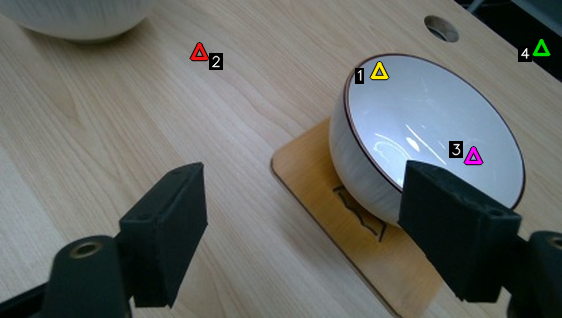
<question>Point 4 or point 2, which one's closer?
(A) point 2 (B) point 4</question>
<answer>(A) point 2</answer>
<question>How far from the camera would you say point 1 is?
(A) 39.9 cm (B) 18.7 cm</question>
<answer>(B) 18.7 cm</answer>
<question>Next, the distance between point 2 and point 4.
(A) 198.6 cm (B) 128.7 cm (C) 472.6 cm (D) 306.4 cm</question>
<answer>(A) 198.6 cm</answer>
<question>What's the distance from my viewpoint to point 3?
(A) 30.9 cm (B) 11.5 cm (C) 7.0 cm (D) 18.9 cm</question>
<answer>(D) 18.9 cm</answer>
